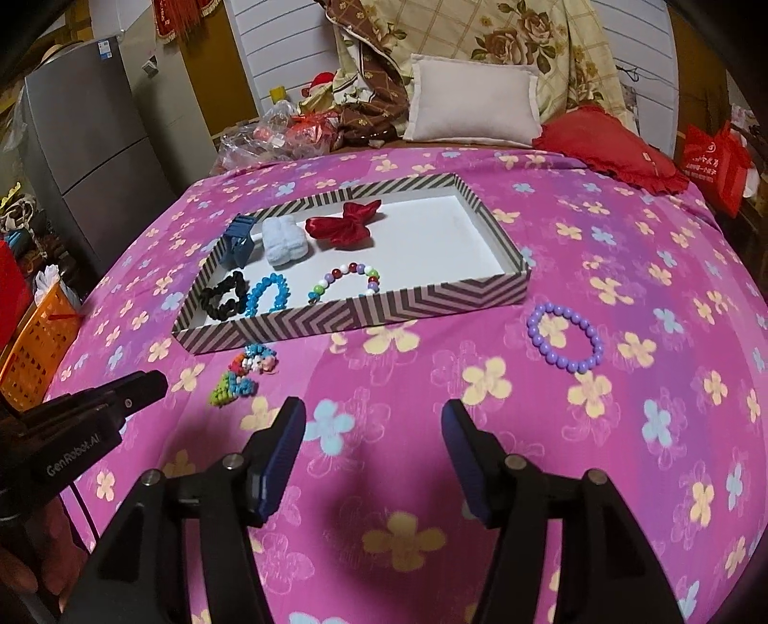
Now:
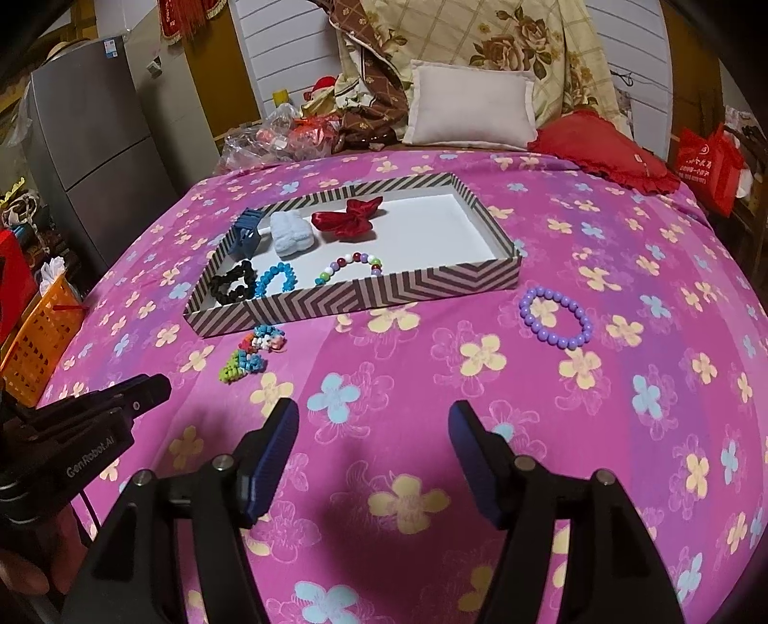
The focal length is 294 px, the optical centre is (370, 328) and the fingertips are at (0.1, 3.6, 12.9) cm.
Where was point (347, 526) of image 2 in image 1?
[340, 561]
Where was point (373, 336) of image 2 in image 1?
[369, 358]
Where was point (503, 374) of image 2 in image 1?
[508, 402]
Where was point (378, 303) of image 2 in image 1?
[375, 321]
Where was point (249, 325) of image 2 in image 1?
[239, 343]
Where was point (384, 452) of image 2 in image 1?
[379, 487]
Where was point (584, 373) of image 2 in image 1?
[594, 400]
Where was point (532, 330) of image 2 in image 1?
[540, 351]
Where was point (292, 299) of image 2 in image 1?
[282, 318]
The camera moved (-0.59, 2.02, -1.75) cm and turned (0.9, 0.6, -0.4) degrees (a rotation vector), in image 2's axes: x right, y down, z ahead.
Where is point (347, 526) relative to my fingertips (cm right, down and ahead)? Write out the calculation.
In image 1: (340, 561)
Lens distortion: too large to triangulate
Depth by eye ≈ 14.7 cm
Right of the camera ≈ -1.4 cm
Down from the camera ≈ 11.9 cm
From the fingertips = (right, down, depth) - fingertips = (-1.4, 11.9, 14.7) - (0.1, 3.6, 12.9) = (-1.5, 8.3, 1.8) cm
Between the fingers? no
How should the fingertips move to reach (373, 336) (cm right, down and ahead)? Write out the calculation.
In image 1: (369, 358)
Lens distortion: small
With the camera's turn undone = (369, 358) rotated by (-0.9, -0.6, 0.4) degrees = (366, 363)
Shift in y = 363 - 336 = 27 px
Pixels from centre = 363 - 328 = 35 px
Depth = (focal length × move down - pixels from centre × move ahead) / shift = (294 × 2.02 - 35 × (-1.75)) / 27 = (593.88 - (-61.25)) / 27 = 655.13 / 27 = 24.3 cm
Right of the camera = (x - centre x) × depth / focal length = (373 - 370) × 24.3 / 294 = 0.2 cm
Down from the camera = (y - centre y) × depth / focal length = (336 - 328) × 24.3 / 294 = 0.7 cm
From the fingertips = (right, down, depth) - fingertips = (0.2, 0.7, 24.3) - (0.1, 3.6, 12.9) = (0.1, -2.9, 11.4) cm
Between the fingers? no
